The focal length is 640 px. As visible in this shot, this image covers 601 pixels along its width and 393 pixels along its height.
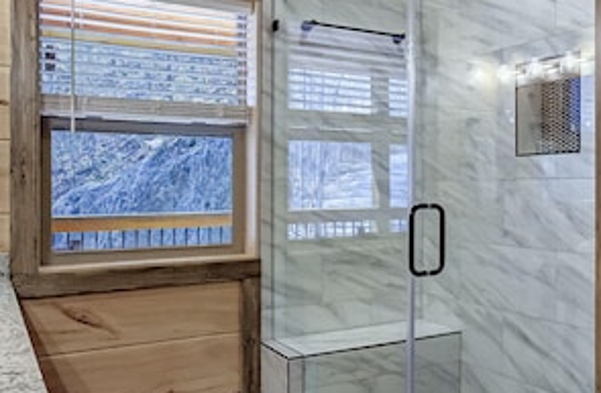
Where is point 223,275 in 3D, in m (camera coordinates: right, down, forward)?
(-0.34, 0.36, 2.87)

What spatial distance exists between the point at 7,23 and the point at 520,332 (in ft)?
7.86

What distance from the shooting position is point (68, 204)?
2.70 m

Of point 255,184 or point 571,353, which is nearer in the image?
point 571,353

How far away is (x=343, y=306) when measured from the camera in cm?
308

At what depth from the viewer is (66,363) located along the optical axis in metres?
2.59

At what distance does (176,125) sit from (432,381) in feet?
5.35

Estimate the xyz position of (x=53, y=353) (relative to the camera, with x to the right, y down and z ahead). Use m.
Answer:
(-0.96, 0.62, 2.57)

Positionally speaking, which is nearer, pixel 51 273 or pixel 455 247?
pixel 51 273

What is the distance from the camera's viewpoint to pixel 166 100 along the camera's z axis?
9.21 feet

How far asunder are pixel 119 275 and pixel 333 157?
1.11 meters

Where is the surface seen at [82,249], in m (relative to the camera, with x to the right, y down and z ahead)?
(-0.89, 0.22, 2.72)

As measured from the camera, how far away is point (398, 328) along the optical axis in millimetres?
2992

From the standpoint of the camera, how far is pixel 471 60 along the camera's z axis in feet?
9.74

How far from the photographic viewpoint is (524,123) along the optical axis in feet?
8.94

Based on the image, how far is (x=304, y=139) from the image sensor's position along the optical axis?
9.98 ft

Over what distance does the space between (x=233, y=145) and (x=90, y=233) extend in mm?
739

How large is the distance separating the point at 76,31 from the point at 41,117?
1.22ft

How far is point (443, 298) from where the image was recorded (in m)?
3.06

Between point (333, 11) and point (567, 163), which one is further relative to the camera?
point (333, 11)

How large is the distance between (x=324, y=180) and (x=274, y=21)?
75 cm
